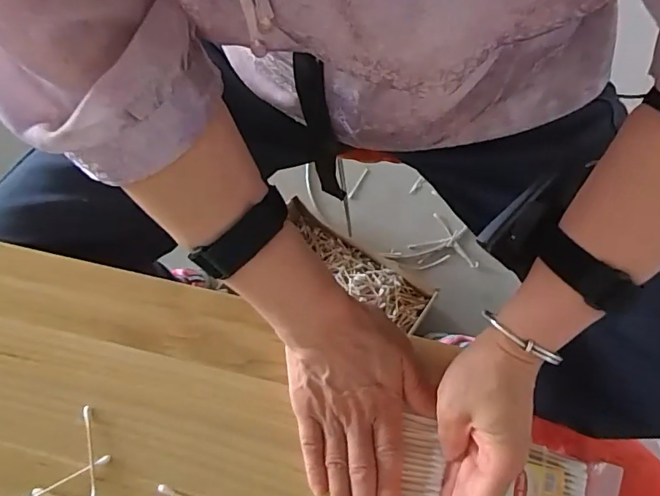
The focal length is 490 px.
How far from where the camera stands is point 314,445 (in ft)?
1.160

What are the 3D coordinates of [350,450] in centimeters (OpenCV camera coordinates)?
(1.5, 14.8, 34.8)

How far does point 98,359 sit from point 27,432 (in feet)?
0.238

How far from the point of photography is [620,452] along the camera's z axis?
2.297 ft

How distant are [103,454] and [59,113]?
259mm

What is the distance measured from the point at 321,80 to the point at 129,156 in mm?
140

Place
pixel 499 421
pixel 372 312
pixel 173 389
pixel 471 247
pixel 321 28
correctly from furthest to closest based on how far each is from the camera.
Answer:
pixel 471 247
pixel 173 389
pixel 372 312
pixel 499 421
pixel 321 28

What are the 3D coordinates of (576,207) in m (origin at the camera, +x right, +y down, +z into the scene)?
(0.155, -0.025, 0.299)

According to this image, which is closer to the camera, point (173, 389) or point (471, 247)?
point (173, 389)

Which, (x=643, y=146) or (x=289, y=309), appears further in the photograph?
(x=289, y=309)

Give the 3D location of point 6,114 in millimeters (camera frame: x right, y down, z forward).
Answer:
(-161, -66, 260)

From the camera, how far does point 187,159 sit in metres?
0.287

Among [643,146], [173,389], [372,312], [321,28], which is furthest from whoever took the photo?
[173,389]

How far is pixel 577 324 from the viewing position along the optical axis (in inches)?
11.71

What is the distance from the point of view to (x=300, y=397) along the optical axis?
35.6 centimetres

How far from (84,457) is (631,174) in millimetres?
423

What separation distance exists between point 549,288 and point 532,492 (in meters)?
0.152

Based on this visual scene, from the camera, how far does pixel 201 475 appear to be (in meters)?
0.368

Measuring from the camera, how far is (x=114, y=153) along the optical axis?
10.50 inches

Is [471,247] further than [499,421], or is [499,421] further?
[471,247]

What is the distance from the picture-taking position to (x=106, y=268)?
420 mm

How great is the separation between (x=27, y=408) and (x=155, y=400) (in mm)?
101

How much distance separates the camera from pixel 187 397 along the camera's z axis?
0.389m
